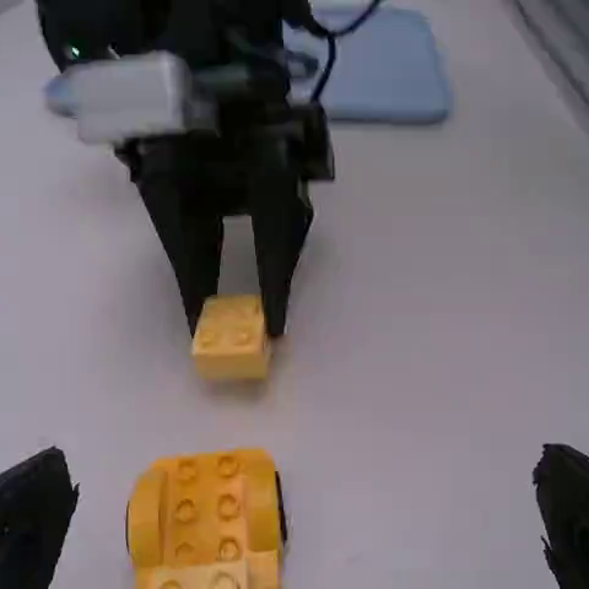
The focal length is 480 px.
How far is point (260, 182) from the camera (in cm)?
21.4
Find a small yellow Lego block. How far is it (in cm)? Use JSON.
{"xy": [232, 350], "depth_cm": 21.6}
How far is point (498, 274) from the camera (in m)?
0.309
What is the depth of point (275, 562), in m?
0.172
